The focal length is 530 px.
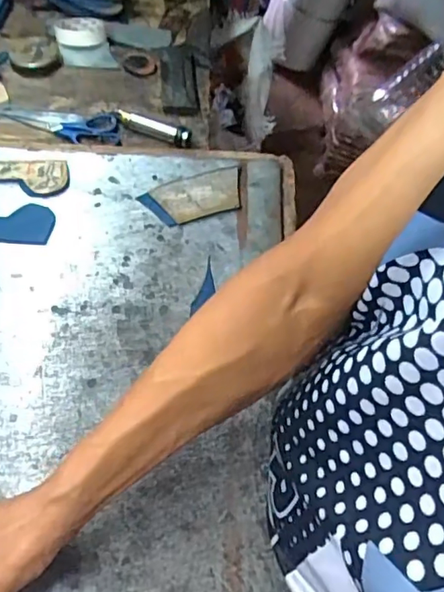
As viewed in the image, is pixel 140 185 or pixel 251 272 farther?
pixel 140 185

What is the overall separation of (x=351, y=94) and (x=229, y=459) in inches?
67.65

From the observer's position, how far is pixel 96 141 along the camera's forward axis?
72.1 centimetres

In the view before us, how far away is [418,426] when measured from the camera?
296mm

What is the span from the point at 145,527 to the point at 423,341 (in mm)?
321

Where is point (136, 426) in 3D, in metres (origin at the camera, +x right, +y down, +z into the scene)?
(-0.061, 0.091, 0.379)

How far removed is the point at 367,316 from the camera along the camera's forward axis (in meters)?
0.36

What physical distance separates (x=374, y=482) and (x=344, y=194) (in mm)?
175

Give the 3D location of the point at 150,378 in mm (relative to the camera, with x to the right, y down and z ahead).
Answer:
(-53, 60, 389)

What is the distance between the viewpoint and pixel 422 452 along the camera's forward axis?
0.975 feet

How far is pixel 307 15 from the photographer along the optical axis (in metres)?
2.04

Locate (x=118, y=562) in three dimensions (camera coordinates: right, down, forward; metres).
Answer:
(-0.088, 0.224, 0.463)

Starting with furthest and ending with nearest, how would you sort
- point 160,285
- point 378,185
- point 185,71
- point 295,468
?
point 185,71 > point 160,285 > point 295,468 > point 378,185

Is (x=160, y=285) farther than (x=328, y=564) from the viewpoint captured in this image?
Yes

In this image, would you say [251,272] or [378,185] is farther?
[251,272]

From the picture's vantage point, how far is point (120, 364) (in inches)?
21.63

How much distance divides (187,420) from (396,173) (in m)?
0.22

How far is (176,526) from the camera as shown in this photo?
1.577 ft

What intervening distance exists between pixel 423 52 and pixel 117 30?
1.18 m

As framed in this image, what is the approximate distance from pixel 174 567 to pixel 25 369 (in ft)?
0.77

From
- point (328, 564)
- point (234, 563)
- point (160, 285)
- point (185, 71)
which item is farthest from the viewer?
point (185, 71)

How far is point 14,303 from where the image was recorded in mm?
573

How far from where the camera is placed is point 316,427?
371 millimetres
